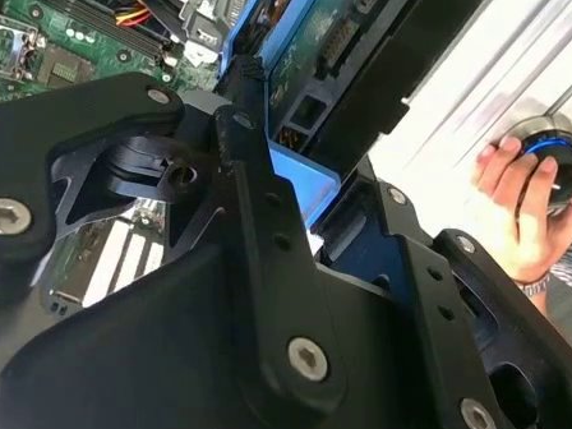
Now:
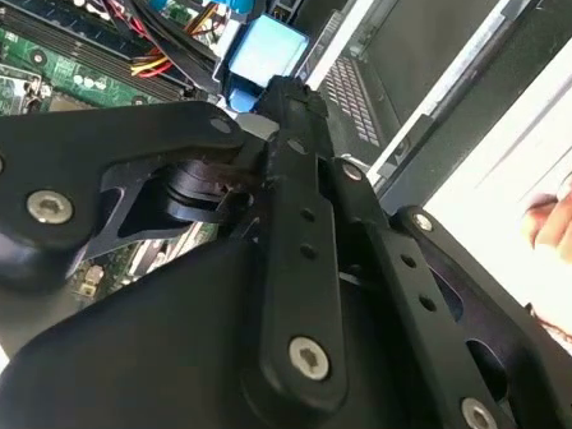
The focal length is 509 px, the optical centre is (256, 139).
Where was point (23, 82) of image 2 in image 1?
[22, 34]
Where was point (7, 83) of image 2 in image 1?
[7, 34]
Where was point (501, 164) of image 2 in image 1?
[445, 123]
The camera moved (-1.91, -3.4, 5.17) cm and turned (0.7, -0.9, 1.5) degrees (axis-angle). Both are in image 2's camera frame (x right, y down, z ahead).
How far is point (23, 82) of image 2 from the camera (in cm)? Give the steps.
In image 1: (22, 34)
Lens distortion: small
With the camera's turn undone = (22, 34) rotated by (-0.7, 0.9, -1.5) degrees = (30, 47)
Shift in y = 47 − 82 = -35 px
Pixels from centre = 47 − 139 = -92 px
Depth = (focal length × move down − pixels from centre × move ahead) ÷ shift = (509 × (-3.4) − (-92) × 5.17) ÷ (-35) = (-1730.6 − (-475.64)) ÷ (-35) = -1254.96 ÷ (-35) = 35.9 cm
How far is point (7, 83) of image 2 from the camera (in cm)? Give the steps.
In image 1: (7, 34)
Lens distortion: small
With the camera's turn undone = (7, 34) rotated by (-0.7, 0.9, -1.5) degrees = (15, 48)
Shift in y = 48 − 83 = -35 px
Pixels from centre = 48 − 139 = -91 px
Depth = (focal length × move down − pixels from centre × move ahead) ÷ shift = (509 × (-3.4) − (-91) × 5.17) ÷ (-35) = (-1730.6 − (-470.47)) ÷ (-35) = -1260.13 ÷ (-35) = 36.0 cm
